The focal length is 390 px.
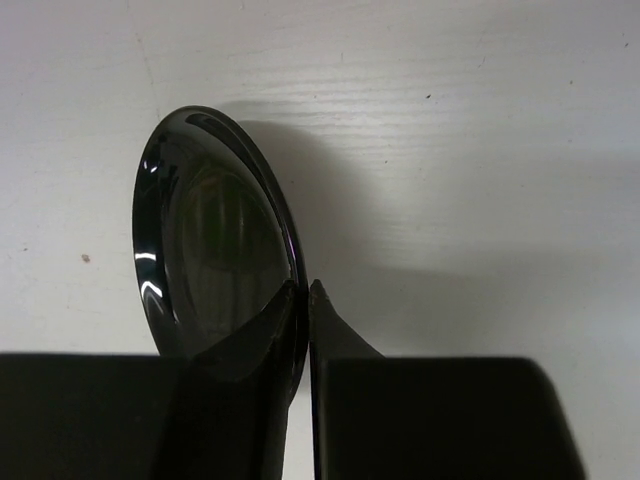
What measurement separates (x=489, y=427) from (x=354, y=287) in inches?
6.63

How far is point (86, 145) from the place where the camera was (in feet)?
0.761

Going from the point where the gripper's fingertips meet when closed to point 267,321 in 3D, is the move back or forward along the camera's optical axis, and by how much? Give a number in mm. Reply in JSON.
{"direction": "back", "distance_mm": 48}

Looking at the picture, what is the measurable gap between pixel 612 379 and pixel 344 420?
7.61 inches

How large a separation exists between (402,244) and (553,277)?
0.066 metres

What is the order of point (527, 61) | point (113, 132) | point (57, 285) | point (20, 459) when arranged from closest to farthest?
point (20, 459), point (527, 61), point (113, 132), point (57, 285)

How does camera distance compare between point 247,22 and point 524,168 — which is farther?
point 247,22

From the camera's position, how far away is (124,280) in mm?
247

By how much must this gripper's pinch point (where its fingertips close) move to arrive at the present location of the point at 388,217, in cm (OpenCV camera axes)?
(3.8, -3.0, 3.5)

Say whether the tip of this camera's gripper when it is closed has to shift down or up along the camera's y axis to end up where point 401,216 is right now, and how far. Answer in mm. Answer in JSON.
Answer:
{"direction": "up", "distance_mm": 30}

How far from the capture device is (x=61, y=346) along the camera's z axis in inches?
11.14

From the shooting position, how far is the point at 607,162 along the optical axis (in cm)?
15.2

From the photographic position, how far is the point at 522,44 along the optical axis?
15.1 cm

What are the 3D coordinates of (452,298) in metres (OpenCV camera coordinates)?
(0.062, 0.025, 0.184)

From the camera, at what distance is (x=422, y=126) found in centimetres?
17.0

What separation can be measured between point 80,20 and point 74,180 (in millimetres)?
90

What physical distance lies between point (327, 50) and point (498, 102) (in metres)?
0.077

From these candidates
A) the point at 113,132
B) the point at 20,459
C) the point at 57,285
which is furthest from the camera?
the point at 57,285

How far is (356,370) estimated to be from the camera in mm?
33

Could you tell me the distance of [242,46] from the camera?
0.613 feet

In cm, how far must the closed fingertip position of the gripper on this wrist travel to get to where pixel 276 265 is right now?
4.2

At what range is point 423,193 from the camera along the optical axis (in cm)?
17.7

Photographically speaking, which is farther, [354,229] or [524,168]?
[354,229]

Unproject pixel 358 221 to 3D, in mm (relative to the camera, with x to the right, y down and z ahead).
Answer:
(18, -12, 189)

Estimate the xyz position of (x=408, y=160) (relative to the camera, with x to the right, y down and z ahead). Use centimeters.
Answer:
(4.0, -3.8, 17.5)

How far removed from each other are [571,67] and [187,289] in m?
0.205

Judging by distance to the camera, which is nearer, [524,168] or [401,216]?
[524,168]
